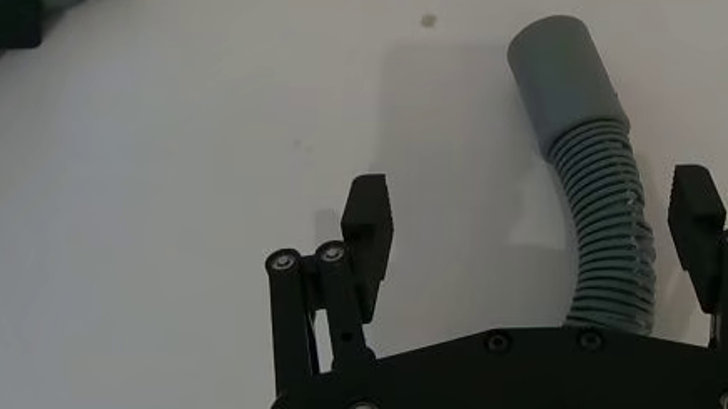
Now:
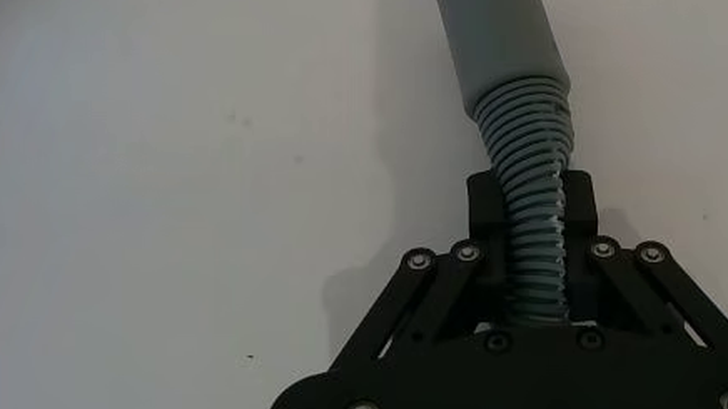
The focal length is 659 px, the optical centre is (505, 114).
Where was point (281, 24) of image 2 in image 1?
[341, 66]
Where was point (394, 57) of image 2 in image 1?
[442, 101]
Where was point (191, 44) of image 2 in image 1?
[259, 79]
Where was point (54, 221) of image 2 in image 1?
[127, 230]
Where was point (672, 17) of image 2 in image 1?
[691, 78]
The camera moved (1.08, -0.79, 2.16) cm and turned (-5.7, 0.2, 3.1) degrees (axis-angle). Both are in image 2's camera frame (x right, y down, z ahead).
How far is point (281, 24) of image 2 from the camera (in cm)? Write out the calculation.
Match in image 1: (341, 66)
Lens distortion: small
Corrected for the turn = (341, 66) rotated by (5.7, -0.2, -3.1) degrees = (332, 9)
Disparity in x = 332 - 281 = 51 px
Pixels from centre = 332 - 505 = -173 px
Depth = (focal length · move right - pixels from centre · move ahead) / disparity = (659 · 1.08 - (-173) · 2.16) / 51 = (711.72 - (-373.68)) / 51 = 1085.4 / 51 = 21.3 cm
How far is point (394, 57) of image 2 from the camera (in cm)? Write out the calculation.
Match in image 1: (442, 101)
Lens distortion: small
Corrected for the turn = (442, 101) rotated by (5.7, -0.2, -3.1) degrees = (437, 39)
Disparity in x = 437 - 394 = 43 px
Pixels from centre = 437 - 505 = -68 px
Depth = (focal length · move right - pixels from centre · move ahead) / disparity = (659 · 1.08 - (-68) · 2.16) / 43 = (711.72 - (-146.88)) / 43 = 858.6 / 43 = 20.0 cm
